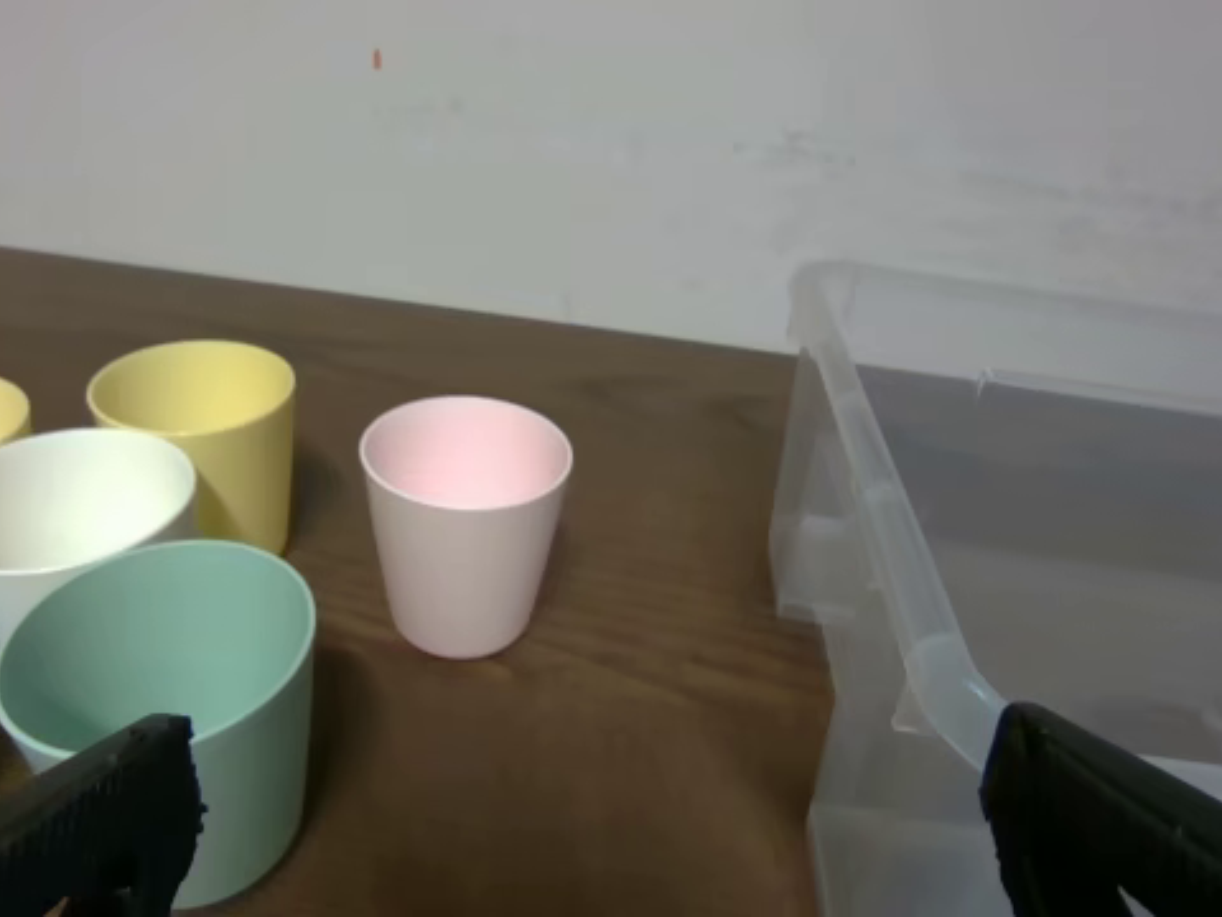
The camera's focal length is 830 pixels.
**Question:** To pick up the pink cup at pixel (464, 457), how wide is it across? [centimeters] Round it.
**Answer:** 7 cm.

